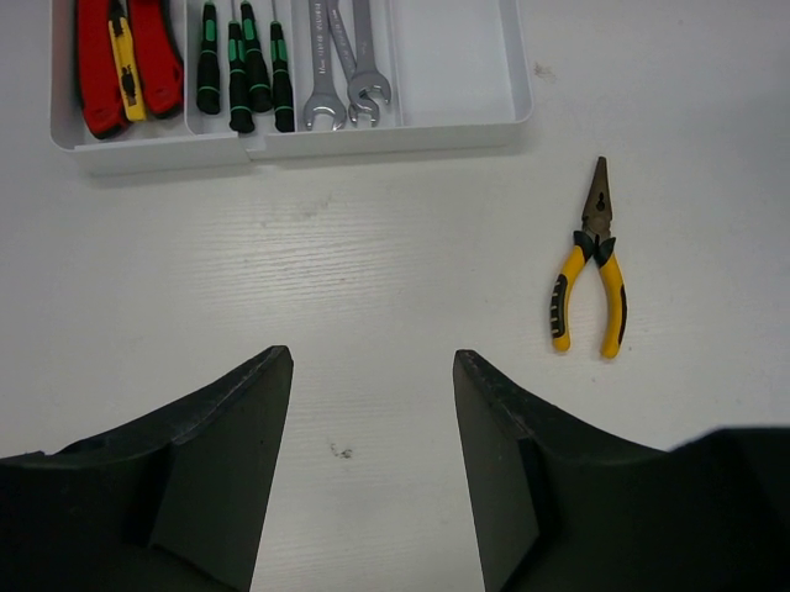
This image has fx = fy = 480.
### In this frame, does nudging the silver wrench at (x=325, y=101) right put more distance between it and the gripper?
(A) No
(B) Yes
(A) No

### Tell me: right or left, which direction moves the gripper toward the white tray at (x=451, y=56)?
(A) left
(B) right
(B) right

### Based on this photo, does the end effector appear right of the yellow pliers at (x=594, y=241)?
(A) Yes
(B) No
(B) No

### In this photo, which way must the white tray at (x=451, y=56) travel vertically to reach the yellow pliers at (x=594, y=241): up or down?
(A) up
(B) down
(B) down

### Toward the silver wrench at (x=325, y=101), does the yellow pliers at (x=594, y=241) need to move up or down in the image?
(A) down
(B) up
(B) up

